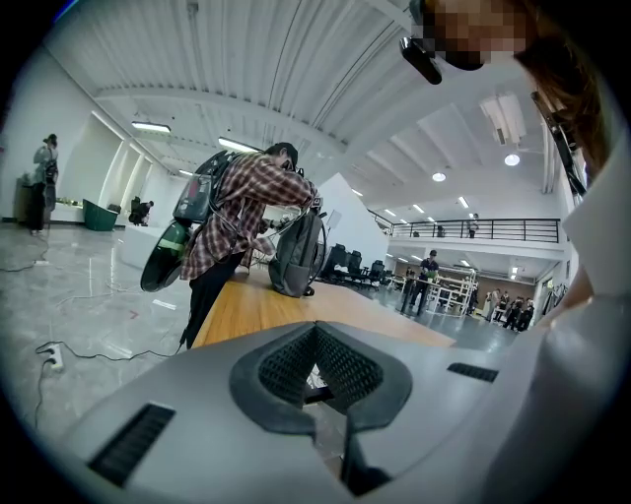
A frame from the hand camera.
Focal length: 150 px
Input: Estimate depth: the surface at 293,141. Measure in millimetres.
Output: about 2447 millimetres
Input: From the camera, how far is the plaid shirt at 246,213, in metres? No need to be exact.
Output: about 0.63 metres
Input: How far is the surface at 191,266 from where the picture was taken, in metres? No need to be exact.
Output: about 0.52 metres
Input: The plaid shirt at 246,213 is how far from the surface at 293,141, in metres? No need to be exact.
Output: about 2.65 metres
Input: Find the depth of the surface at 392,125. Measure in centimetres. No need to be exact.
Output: about 139 centimetres
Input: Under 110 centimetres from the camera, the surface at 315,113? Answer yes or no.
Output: no
